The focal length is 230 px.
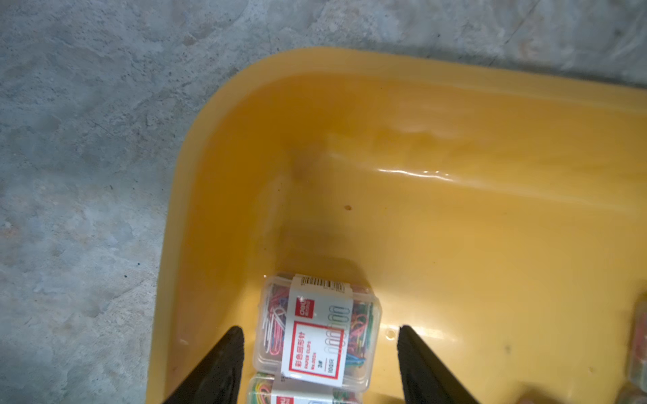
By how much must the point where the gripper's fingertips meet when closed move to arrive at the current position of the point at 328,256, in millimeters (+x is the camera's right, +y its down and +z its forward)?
(5, -20, 51)

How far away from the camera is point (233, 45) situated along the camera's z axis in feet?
0.478

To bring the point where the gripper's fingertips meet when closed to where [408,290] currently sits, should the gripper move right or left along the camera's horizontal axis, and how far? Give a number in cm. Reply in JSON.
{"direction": "right", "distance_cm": 5.8}

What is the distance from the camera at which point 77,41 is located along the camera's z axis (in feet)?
0.484

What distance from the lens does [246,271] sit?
5.60 inches

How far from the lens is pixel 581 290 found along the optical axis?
0.469ft

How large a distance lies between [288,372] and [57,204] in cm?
18.5

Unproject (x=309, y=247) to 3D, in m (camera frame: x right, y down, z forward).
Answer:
(-0.006, 0.025, 0.146)

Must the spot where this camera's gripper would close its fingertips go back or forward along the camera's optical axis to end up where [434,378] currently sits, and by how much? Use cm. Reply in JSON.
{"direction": "back", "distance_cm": 2.9}

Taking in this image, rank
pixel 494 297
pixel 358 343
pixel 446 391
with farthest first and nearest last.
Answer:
pixel 494 297
pixel 358 343
pixel 446 391

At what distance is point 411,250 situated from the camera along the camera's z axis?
0.475 feet

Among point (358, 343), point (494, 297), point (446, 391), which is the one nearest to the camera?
point (446, 391)

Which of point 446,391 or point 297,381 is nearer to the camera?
point 446,391

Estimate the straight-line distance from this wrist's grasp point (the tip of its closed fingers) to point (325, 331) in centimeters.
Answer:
3.1

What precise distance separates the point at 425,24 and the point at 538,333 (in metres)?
0.199

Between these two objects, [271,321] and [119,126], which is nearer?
[271,321]

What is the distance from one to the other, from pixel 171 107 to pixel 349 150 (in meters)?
0.120

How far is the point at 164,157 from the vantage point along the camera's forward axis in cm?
15.0

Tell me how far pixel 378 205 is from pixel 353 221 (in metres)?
0.018

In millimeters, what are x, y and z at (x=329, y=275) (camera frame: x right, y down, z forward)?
(7, 42, 147)

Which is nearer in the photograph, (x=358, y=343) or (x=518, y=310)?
(x=358, y=343)

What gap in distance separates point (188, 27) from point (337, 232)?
0.157m

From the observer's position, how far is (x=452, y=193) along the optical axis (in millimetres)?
141

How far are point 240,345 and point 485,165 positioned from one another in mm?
147

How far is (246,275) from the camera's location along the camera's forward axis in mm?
143

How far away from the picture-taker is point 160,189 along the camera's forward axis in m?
0.151

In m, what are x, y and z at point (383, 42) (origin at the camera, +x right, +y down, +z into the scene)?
(0.041, -0.097, 0.143)
